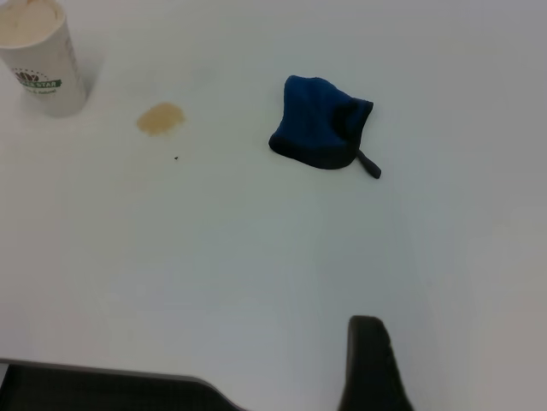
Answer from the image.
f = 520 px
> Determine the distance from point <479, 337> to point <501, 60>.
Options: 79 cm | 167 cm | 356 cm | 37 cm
37 cm
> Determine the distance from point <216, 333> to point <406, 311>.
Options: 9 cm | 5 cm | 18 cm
18 cm
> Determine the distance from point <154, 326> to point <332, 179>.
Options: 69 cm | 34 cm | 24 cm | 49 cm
24 cm
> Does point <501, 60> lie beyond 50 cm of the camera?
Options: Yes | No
Yes
